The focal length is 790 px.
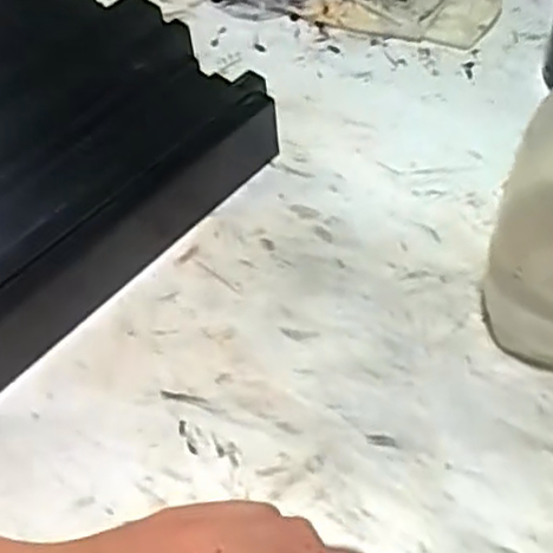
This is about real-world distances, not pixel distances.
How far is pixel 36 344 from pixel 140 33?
0.740 ft

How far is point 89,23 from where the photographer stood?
55.9 centimetres

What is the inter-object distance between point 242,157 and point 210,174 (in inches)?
1.03

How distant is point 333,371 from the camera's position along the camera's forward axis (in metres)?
0.431

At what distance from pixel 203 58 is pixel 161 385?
27.2cm

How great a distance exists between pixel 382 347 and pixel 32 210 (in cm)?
21.2

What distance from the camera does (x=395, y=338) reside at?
43.7 centimetres

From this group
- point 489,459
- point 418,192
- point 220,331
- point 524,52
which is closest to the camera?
point 489,459

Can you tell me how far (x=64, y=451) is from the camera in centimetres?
41.7

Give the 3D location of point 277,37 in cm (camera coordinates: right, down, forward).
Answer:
(0.0, -18.1, 58.4)

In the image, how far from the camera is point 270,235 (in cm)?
48.3

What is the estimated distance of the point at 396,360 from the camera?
432mm

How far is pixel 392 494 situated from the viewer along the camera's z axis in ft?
1.285

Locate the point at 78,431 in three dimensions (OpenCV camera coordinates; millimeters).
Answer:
(-103, 80, 423)

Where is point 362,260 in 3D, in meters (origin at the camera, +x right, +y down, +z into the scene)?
(0.050, -0.010, 0.469)

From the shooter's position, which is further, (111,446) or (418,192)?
(418,192)

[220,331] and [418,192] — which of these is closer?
[220,331]

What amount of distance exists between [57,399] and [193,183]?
0.142 meters

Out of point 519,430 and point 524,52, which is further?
point 524,52

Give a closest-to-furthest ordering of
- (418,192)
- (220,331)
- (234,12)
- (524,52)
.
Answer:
(220,331) < (418,192) < (524,52) < (234,12)

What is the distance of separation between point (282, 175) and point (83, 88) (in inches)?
5.70

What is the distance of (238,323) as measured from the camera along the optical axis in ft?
1.483

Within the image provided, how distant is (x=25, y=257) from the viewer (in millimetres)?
427
